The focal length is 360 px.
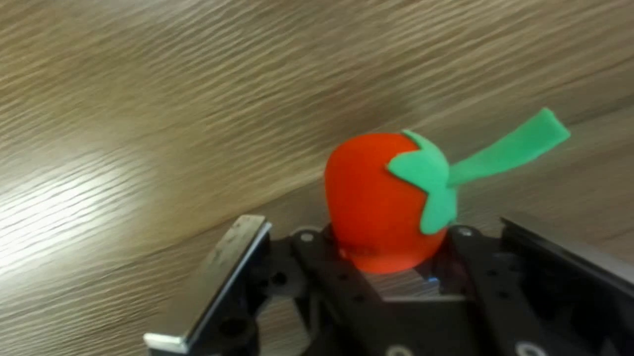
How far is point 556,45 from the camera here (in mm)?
158

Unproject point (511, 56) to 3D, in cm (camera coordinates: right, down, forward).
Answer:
(8.6, -5.4, 16.0)

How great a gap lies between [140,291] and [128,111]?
0.358 ft

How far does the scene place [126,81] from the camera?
0.167 metres

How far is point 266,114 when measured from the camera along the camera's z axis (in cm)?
17.2

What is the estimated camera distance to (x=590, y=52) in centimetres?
15.9

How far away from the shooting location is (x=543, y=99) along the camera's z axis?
0.547 ft

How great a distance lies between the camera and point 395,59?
0.162m

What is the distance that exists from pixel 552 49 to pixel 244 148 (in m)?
0.146

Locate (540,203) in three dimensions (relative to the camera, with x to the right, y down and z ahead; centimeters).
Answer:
(11.4, 1.3, 18.7)

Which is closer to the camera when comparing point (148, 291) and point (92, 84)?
point (92, 84)

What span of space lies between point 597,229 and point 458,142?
0.093 metres

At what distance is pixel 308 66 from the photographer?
163 mm

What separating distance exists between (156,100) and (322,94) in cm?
7.8

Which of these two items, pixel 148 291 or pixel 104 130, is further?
pixel 148 291

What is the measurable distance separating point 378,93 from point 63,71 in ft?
0.473

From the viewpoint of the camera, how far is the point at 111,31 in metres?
0.159

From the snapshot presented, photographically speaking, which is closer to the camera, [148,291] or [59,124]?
[59,124]

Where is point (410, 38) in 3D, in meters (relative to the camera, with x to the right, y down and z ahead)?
(0.040, -0.061, 0.158)

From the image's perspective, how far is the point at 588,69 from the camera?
0.531 feet

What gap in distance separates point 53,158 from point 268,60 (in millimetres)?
121
